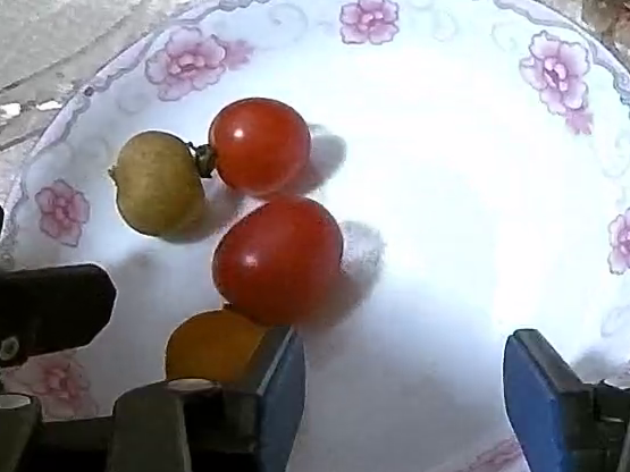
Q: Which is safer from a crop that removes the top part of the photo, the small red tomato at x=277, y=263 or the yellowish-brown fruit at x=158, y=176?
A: the small red tomato
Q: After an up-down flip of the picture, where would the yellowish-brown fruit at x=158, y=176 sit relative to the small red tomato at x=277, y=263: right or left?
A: left
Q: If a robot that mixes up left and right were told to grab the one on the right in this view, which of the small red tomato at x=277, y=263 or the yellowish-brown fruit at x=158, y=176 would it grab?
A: the yellowish-brown fruit
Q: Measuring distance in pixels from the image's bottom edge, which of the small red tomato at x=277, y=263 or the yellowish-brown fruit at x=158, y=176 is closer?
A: the small red tomato
